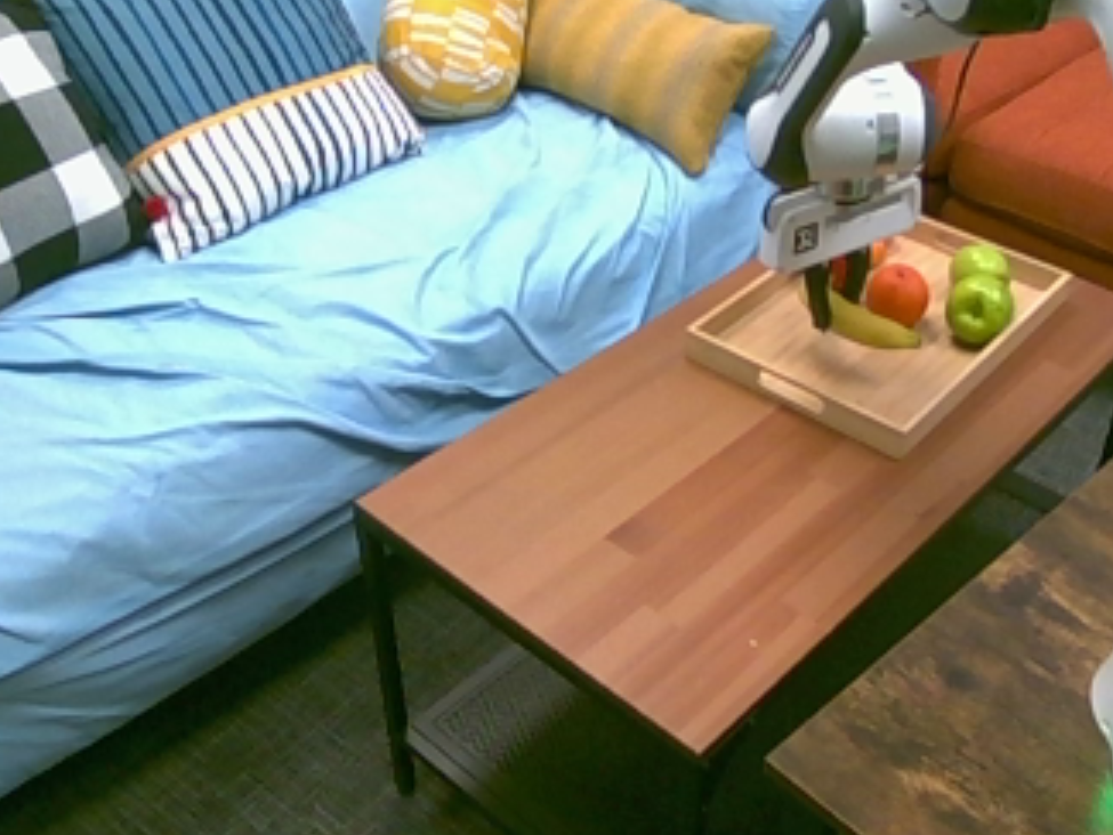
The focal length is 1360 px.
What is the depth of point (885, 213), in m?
1.456
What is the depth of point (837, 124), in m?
1.245
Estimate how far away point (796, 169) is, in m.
1.247
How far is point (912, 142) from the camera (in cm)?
126.4
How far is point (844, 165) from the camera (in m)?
1.262
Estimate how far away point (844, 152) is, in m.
1.252
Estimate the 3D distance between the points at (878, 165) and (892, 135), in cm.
3.3
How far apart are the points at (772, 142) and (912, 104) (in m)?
0.136
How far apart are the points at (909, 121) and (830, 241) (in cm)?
20.3
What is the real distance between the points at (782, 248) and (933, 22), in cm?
36.9
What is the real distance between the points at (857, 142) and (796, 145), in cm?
6.4
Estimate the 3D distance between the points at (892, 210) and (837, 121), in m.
0.241
